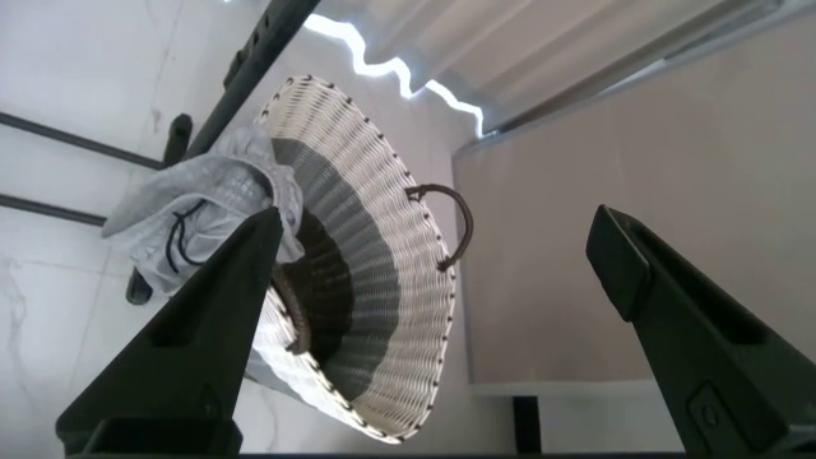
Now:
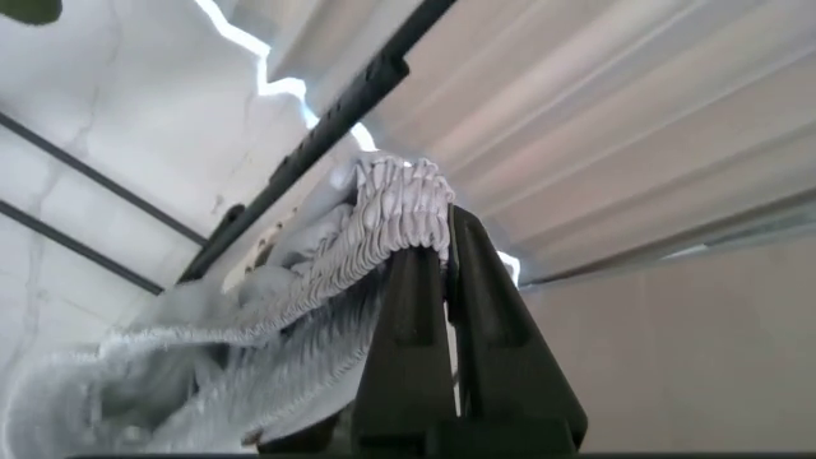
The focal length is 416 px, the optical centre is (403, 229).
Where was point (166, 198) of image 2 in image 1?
[96, 125]
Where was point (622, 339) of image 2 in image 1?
[594, 169]
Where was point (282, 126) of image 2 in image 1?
[196, 8]
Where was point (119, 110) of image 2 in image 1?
out of view
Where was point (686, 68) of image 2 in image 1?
out of view
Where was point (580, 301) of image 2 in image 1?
[550, 140]
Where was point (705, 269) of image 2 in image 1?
[668, 84]
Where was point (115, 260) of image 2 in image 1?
[70, 208]
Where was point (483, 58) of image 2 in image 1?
out of view
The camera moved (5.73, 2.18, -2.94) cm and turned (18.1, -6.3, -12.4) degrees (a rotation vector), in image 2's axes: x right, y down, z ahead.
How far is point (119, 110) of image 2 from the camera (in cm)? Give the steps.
Match in image 1: out of view, so can't triangulate
Depth ≈ 91.5 cm
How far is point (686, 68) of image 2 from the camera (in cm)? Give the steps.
Match in image 1: out of view, so can't triangulate
Depth ≈ 91.0 cm
